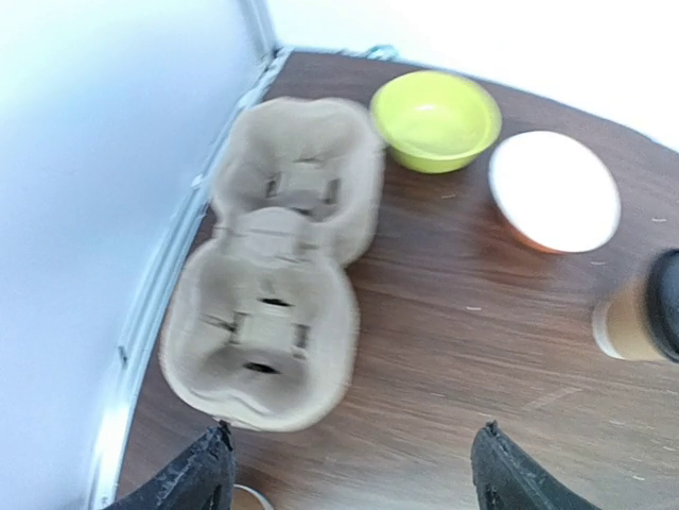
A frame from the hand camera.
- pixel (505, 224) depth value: 31 centimetres
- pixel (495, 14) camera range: 31 centimetres
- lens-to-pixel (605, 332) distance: 26 centimetres
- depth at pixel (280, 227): 20 centimetres
